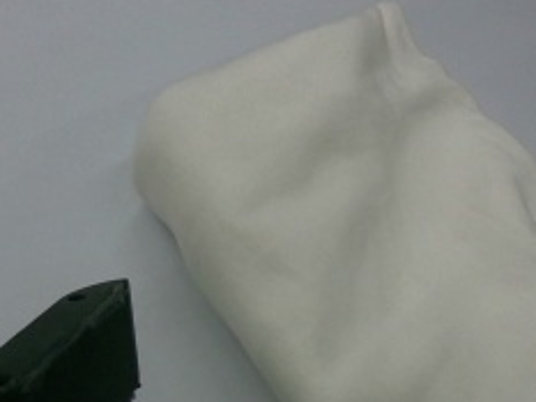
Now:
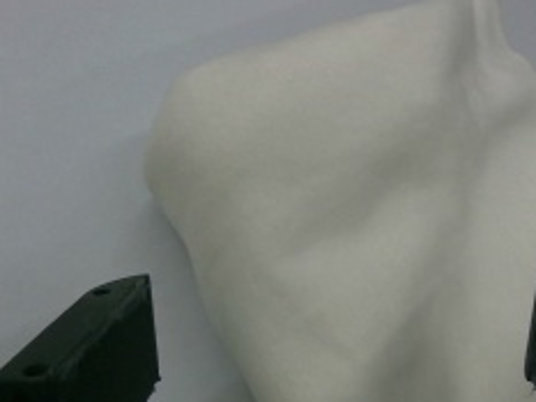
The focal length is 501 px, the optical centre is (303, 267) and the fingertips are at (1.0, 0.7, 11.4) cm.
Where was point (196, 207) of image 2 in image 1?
[174, 188]
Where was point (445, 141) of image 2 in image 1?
[365, 121]
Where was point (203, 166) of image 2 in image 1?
[176, 156]
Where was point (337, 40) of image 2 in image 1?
[271, 54]
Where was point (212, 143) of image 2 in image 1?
[182, 139]
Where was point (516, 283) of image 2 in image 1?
[442, 228]
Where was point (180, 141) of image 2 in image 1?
[158, 143]
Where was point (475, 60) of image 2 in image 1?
[388, 63]
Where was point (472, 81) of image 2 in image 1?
[386, 78]
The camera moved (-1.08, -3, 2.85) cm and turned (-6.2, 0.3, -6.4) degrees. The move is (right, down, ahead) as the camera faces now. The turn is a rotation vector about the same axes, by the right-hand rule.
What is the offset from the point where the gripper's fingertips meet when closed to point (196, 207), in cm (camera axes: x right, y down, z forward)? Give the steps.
Same point in image 1: (174, 188)
Lens distortion: small
Without the rotation = (174, 188) rotated by (6.2, -0.3, 6.4) degrees = (181, 117)
Disparity in y = 117 - 207 = -90 px
Pixels from centre = 117 - 267 = -150 px
Depth = (focal length * move down - pixels from centre * move ahead) / disparity = (501 * (-3) - (-150) * 2.85) / (-90) = (-1503 - (-427.5)) / (-90) = -1075.5 / (-90) = 11.9 cm
Right of the camera = (x - centre x) * depth / focal length = (196 - 303) * 11.9 / 501 = -2.5 cm
Down from the camera = (y - centre y) * depth / focal length = (207 - 267) * 11.9 / 501 = -1.4 cm
Offset = (right, down, depth) - fingertips = (-2.5, -1.4, 11.9) - (1.0, 0.7, 11.4) = (-3.5, -2.1, 0.5) cm
Between the fingers? no
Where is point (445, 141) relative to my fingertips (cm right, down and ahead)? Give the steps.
Same point in image 1: (365, 121)
Lens distortion: small
Without the rotation = (365, 121) rotated by (6.2, -0.3, 6.4) degrees = (384, 68)
Disparity in y = 68 - 141 = -73 px
Pixels from centre = 68 - 267 = -199 px
Depth = (focal length * move down - pixels from centre * move ahead) / disparity = (501 * (-3) - (-199) * 2.85) / (-73) = (-1503 - (-567.15)) / (-73) = -935.85 / (-73) = 12.8 cm
Right of the camera = (x - centre x) * depth / focal length = (445 - 303) * 12.8 / 501 = 3.6 cm
Down from the camera = (y - centre y) * depth / focal length = (141 - 267) * 12.8 / 501 = -3.2 cm
Offset = (right, down, depth) - fingertips = (3.6, -3.2, 12.8) - (1.0, 0.7, 11.4) = (2.6, -3.9, 1.4) cm
Between the fingers? no
